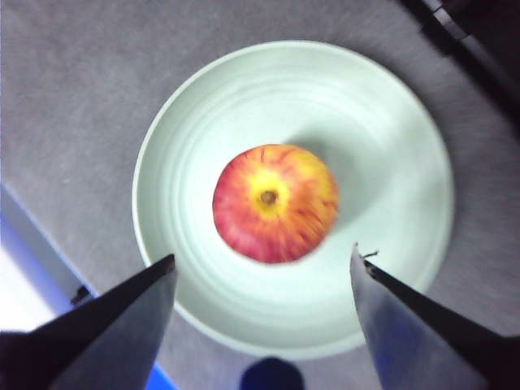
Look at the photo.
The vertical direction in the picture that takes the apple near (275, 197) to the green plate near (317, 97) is up.
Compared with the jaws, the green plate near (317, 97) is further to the right in the image.
